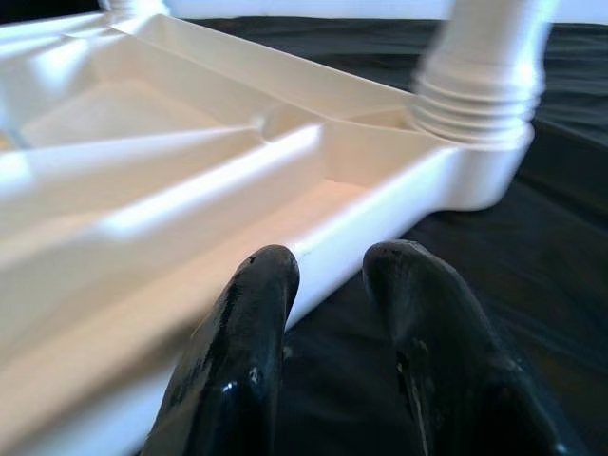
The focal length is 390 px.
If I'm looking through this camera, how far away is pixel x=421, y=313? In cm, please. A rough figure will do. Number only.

7

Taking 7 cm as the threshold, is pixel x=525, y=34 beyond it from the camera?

Yep

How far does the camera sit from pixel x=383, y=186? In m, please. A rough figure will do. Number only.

0.13

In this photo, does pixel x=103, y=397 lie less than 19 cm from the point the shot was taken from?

Yep

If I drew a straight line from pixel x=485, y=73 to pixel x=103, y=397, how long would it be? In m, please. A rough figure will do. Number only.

0.16

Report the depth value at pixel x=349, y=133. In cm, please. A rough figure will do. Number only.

17

